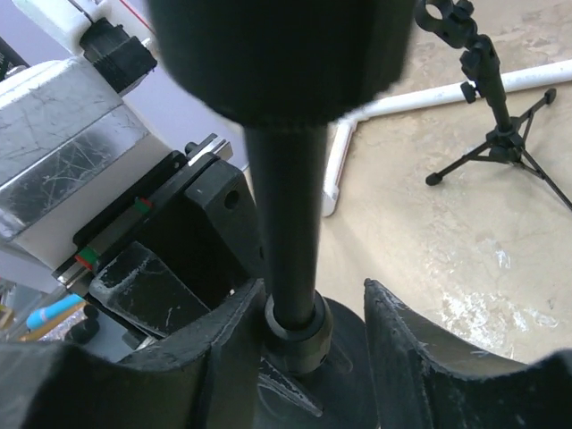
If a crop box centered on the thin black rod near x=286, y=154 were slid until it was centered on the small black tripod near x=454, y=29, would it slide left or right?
right
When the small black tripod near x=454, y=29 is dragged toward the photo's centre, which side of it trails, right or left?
right
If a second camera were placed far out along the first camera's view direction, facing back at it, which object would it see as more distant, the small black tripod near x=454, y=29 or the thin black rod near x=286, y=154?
the thin black rod
